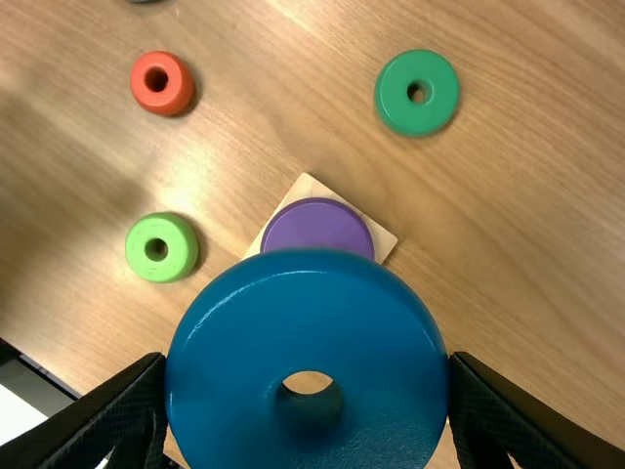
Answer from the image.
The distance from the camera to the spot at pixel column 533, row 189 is 28.1 cm.
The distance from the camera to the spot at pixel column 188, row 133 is 28.7 cm.
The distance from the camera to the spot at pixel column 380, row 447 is 8.4 cm.
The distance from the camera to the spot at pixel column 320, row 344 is 7.9 cm.
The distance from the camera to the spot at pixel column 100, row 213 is 29.6 cm.
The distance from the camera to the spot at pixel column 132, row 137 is 28.9 cm.
